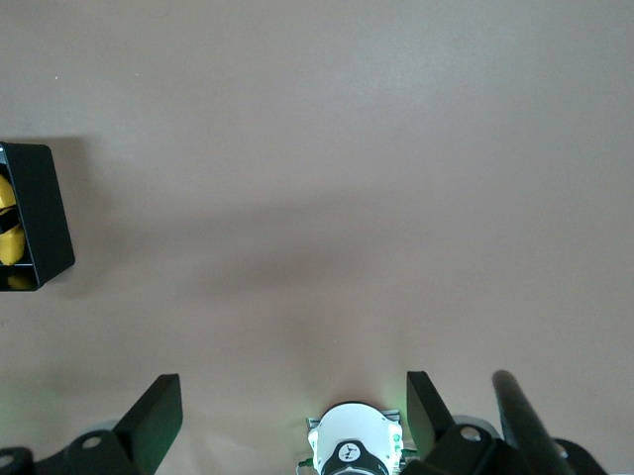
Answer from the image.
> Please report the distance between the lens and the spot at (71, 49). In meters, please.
0.601 m
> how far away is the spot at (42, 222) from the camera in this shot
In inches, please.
24.3 in
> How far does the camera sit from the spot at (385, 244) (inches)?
25.8 in
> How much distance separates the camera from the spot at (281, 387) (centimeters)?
75.7 cm
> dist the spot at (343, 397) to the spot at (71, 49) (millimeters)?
769 mm
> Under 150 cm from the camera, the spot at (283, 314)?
yep
